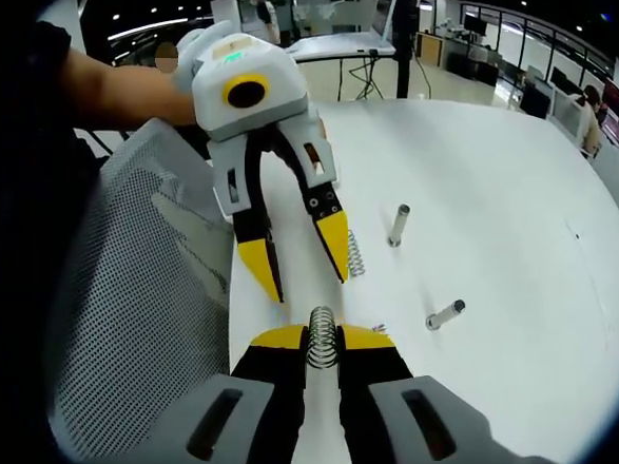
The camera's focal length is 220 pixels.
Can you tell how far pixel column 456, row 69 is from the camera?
261.8 cm
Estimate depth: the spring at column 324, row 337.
11.7 cm
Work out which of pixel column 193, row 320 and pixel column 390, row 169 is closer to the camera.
Pixel column 193, row 320
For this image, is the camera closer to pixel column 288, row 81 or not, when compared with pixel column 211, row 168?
Yep
